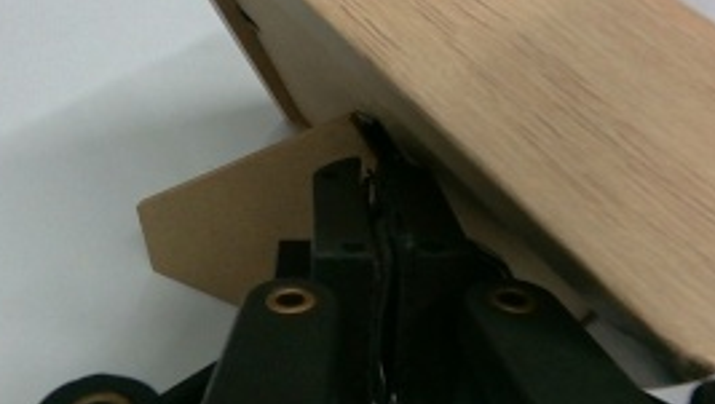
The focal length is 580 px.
<question>how far away is the surface at (6, 247) from the camera in this shot
In mm, please. Number only.</question>
<answer>159</answer>
<question>please estimate depth for the surface at (306, 145)
In mm, please. Number only.</question>
<answer>106</answer>
<question>If I'm looking through this camera, how far away is the surface at (435, 185) in mm? Number only.</question>
<answer>92</answer>
<question>From the camera, how far is the surface at (52, 86) in mm? Number only.</question>
<answer>195</answer>
<question>Judging from the image, how far is the surface at (306, 145) from the surface at (684, 159) in mm? Number only.</question>
<answer>67</answer>
<question>Tell which is farther away: the surface at (700, 258) or the surface at (429, 295).</question>
<answer>surface at (429, 295)</answer>
